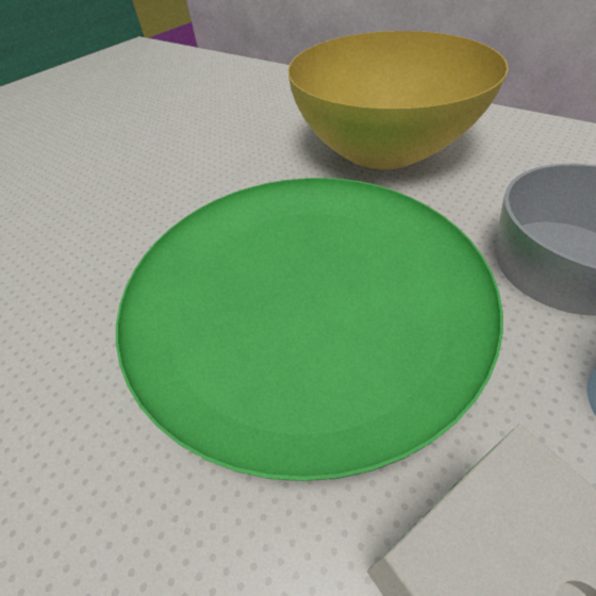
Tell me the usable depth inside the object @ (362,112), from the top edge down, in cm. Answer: 7.7 centimetres
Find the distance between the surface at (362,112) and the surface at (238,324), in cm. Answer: 19.2 centimetres
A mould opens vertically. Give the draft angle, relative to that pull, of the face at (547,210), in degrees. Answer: 14 deg
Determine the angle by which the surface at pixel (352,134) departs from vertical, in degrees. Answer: 23 deg
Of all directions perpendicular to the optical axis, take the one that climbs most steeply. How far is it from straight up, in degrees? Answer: 50 deg
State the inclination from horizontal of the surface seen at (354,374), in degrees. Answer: 0 deg
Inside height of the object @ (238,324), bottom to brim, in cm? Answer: 2.0 centimetres
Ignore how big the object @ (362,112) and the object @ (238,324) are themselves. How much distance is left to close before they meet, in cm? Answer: 2.8 centimetres
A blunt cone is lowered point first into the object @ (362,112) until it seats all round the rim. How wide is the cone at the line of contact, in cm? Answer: 19.5 centimetres
